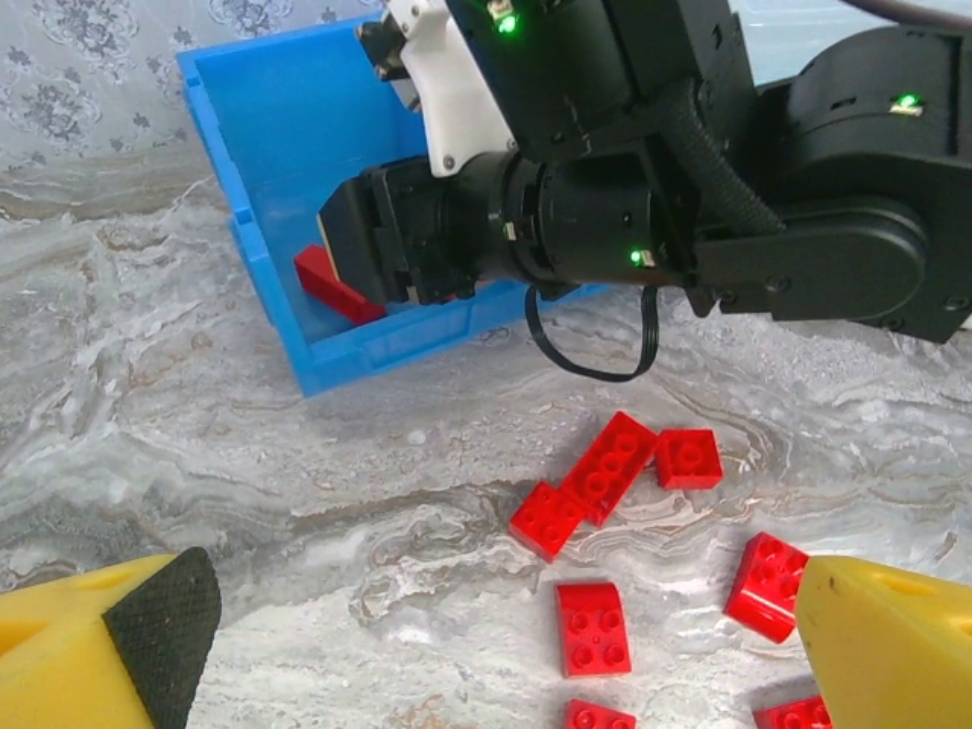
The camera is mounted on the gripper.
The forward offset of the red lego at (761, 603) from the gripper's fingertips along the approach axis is 16.2 cm.
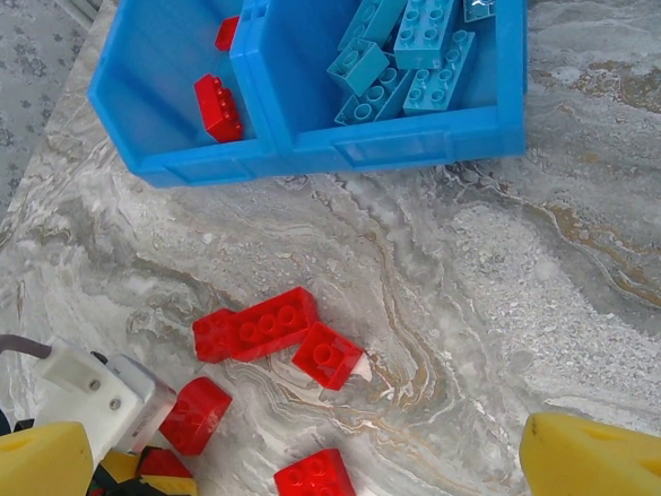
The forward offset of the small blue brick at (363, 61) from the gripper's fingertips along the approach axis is 26.8 cm.
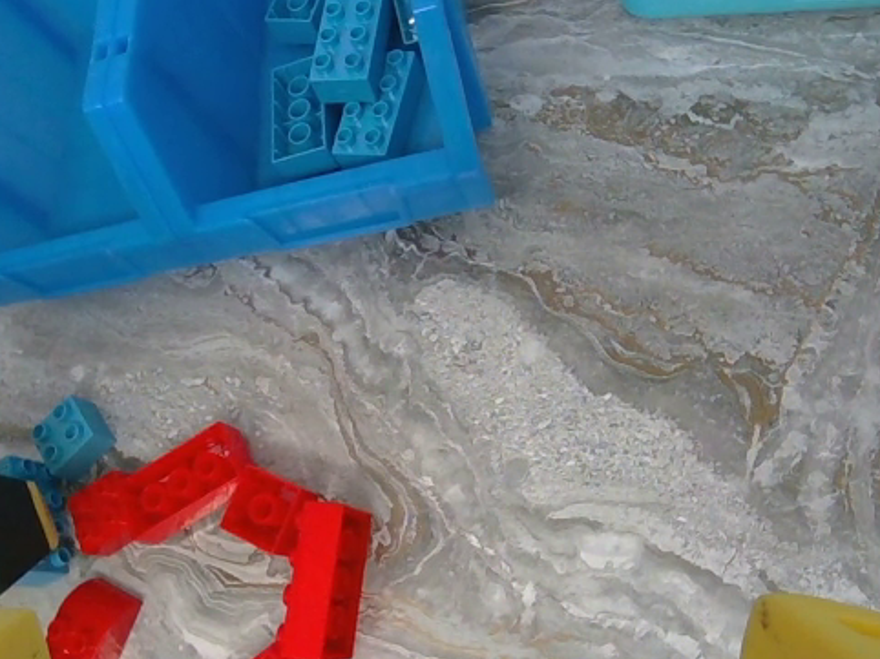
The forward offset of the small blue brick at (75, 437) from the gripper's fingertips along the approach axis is 25.2 cm.
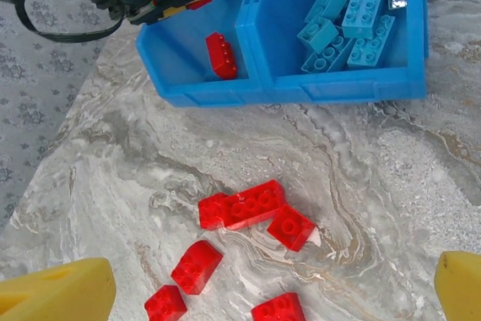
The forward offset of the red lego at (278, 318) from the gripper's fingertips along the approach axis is 12.1 cm.
